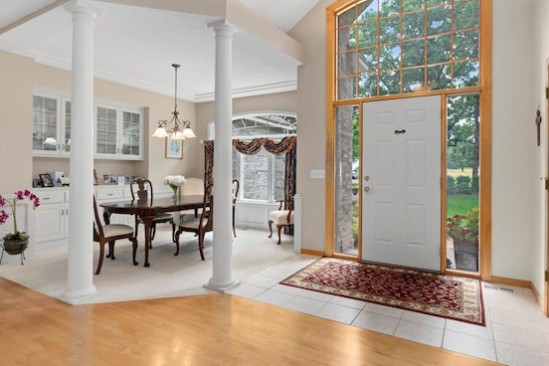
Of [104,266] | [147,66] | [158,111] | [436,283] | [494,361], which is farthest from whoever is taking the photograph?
[158,111]

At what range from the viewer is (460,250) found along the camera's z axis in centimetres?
382

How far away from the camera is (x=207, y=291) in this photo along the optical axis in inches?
129

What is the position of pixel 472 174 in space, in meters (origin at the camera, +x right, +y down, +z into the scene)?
(2.23, -0.10, 3.71)

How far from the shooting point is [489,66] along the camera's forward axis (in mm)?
3512

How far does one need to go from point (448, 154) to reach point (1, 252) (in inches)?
222

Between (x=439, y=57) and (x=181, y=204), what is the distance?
371 cm

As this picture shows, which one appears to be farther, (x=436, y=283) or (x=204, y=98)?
(x=204, y=98)

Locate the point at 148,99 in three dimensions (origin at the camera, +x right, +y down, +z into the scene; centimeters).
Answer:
(-245, -162, 650)

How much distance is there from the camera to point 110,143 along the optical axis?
6.08 metres

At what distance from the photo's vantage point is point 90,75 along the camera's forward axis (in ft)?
10.1

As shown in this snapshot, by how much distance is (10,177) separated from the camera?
4.41m

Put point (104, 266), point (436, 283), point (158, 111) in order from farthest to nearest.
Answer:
point (158, 111), point (104, 266), point (436, 283)

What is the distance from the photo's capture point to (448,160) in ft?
12.6

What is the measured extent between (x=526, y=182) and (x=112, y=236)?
457 cm

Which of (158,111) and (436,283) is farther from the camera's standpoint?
(158,111)

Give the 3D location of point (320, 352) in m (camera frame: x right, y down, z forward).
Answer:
(0.30, 1.11, 2.19)

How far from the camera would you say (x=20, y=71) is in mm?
4479

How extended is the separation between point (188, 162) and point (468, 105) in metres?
5.61

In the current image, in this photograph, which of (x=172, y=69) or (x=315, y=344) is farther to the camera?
(x=172, y=69)

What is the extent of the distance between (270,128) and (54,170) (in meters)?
3.77

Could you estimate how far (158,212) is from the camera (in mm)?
4174

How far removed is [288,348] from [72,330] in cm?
161
